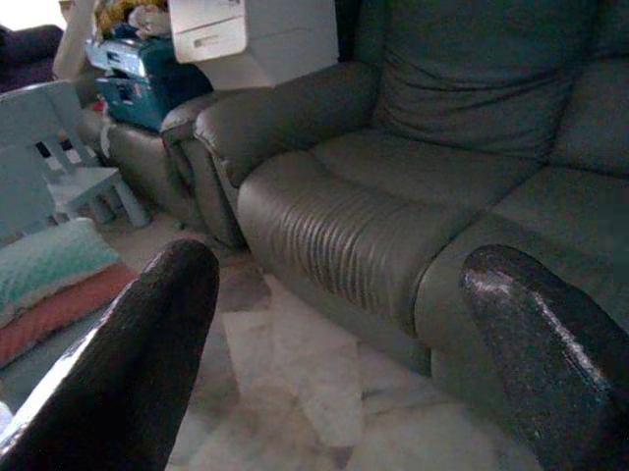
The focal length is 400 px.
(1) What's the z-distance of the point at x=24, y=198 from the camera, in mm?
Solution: ~974mm.
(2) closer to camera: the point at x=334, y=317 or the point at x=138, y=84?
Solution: The point at x=334, y=317.
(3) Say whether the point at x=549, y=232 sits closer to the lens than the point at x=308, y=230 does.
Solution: Yes.
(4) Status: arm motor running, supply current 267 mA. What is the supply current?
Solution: The supply current is 267 mA.
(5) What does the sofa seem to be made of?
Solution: Leather or imitation leather
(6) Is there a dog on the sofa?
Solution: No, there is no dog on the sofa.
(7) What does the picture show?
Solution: Two dark gripper fingers are in front of a grey-brown sofa in a cluttered room, with small pale chairs, folded textiles and stacked boxes on the left.
